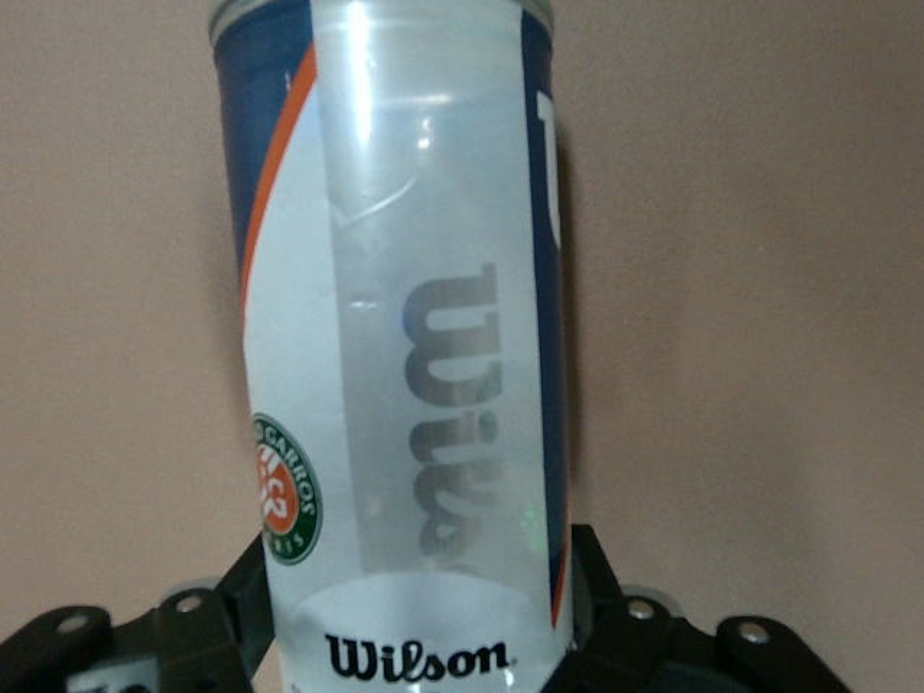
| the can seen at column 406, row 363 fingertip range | 8.8cm |
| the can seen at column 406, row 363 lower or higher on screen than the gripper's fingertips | higher |
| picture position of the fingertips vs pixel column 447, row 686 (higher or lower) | higher |
